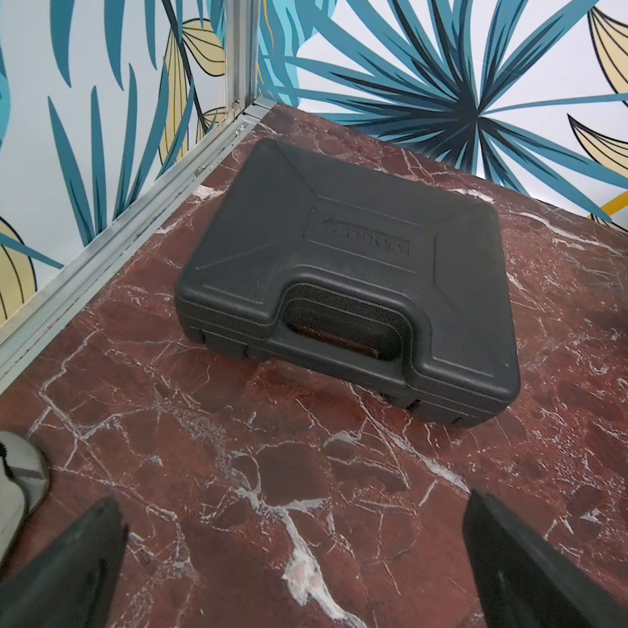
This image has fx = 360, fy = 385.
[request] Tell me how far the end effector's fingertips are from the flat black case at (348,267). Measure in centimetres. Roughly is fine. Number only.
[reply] 18
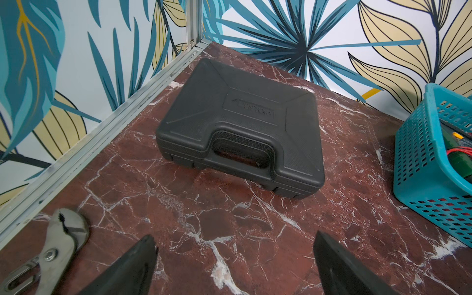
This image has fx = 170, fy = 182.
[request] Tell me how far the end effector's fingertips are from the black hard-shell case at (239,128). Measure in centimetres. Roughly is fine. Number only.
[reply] 16
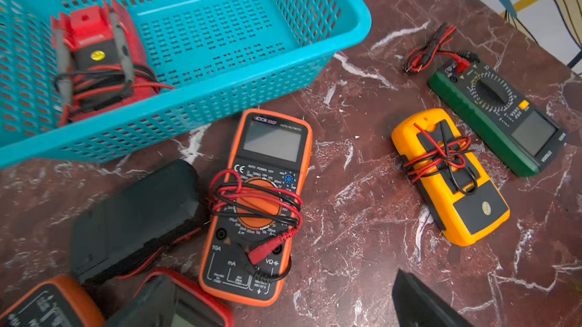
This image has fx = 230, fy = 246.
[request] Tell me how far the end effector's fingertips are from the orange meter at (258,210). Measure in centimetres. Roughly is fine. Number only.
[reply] 12
